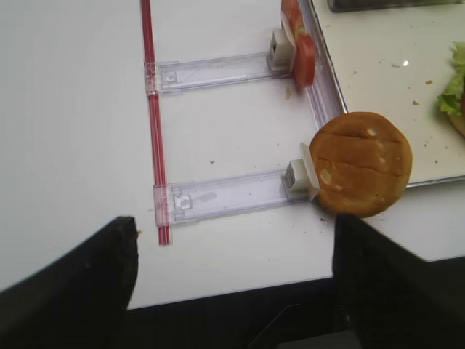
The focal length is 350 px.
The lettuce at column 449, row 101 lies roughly 31 centimeters from the fingertips.
